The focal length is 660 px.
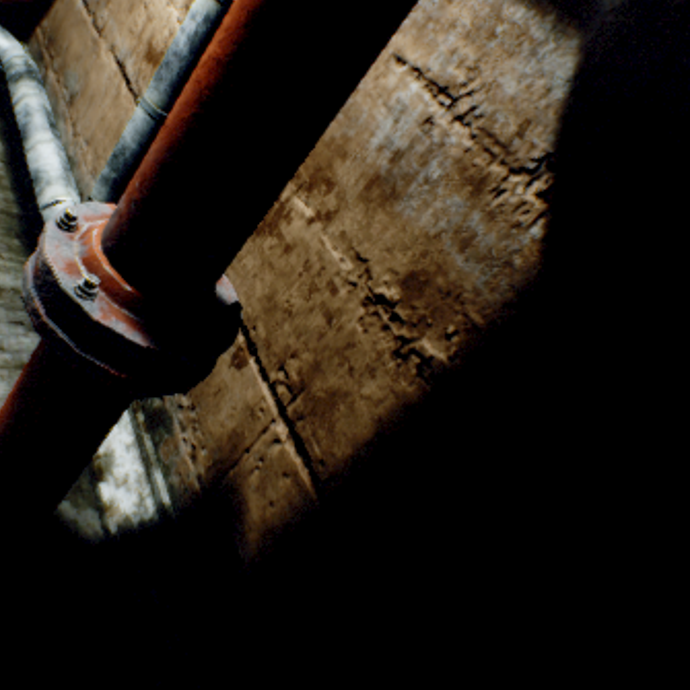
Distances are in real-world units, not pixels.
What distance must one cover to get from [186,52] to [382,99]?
562mm

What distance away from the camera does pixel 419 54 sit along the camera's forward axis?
1.21 m

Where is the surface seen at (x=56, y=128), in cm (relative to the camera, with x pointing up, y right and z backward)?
(82, -108, -228)

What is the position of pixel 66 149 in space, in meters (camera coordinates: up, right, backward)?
(0.75, -1.06, -2.32)

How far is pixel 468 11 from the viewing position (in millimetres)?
1148

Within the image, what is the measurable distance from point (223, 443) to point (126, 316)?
0.55 m

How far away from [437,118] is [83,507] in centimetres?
125

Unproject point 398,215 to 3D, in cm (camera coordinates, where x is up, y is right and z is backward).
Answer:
(24, 9, -121)

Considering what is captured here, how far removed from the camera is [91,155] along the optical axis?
7.10 ft

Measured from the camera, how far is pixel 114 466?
1686mm

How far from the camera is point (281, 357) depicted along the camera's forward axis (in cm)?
139

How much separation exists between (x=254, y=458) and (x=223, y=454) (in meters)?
0.11

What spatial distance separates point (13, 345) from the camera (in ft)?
5.98

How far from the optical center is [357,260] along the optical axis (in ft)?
4.18

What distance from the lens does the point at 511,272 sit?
106 cm

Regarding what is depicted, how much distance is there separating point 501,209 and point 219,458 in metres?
0.82

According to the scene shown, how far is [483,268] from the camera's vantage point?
1.09m

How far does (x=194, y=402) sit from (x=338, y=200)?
0.62 metres
